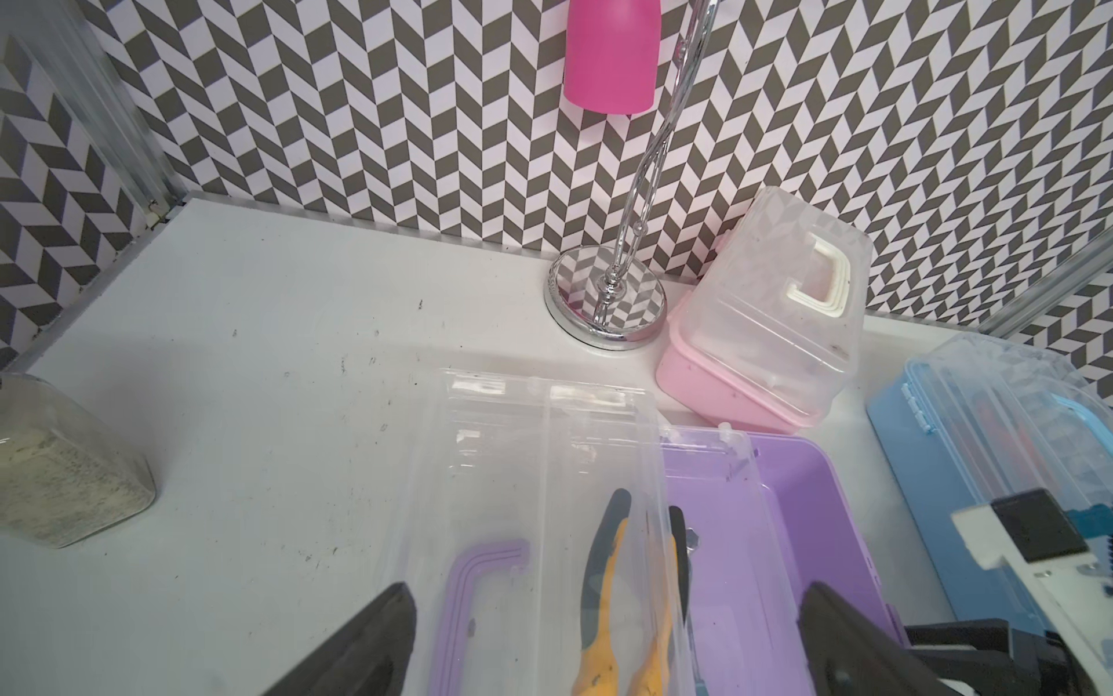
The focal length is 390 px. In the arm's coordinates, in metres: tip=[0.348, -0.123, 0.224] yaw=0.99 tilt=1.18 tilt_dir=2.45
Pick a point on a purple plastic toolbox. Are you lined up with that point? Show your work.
Purple plastic toolbox: pixel (748, 602)
Spot straight below the gripper: (500, 665)
Error right in the picture ≈ 0.193 m
Error up in the picture ≈ 0.041 m
Picture right, in the arm's axes = (cos(yaw), sin(yaw)) = (cos(0.99), sin(0.99)) = (0.549, 0.836)
Picture up, in the arm's axes = (-sin(yaw), cos(yaw)) = (-0.836, 0.549)
Move = error right × picture right + error up × picture up = 0.193 × (0.549, 0.836) + 0.041 × (-0.836, 0.549) = (0.072, 0.184) m
Goal = tip + move = (0.348, -0.123) + (0.072, 0.184) = (0.420, 0.061) m
Length of the move = √(0.072² + 0.184²) = 0.198 m
Lined up (within 0.02 m)? 0.198 ≥ 0.02, so no
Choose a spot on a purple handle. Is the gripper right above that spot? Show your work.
Purple handle: pixel (504, 554)
Spot straight below the gripper: (500, 665)
Error right in the picture ≈ -0.004 m
Error up in the picture ≈ 0.063 m
Picture right, in the arm's axes = (cos(yaw), sin(yaw)) = (cos(0.99), sin(0.99)) = (0.549, 0.836)
Picture up, in the arm's axes = (-sin(yaw), cos(yaw)) = (-0.836, 0.549)
Move = error right × picture right + error up × picture up = -0.004 × (0.549, 0.836) + 0.063 × (-0.836, 0.549) = (-0.055, 0.031) m
Goal = tip + move = (0.348, -0.123) + (-0.055, 0.031) = (0.293, -0.092) m
Length of the move = √((-0.055)² + 0.031²) = 0.063 m
Lined up (within 0.02 m)? 0.063 ≥ 0.02, so no
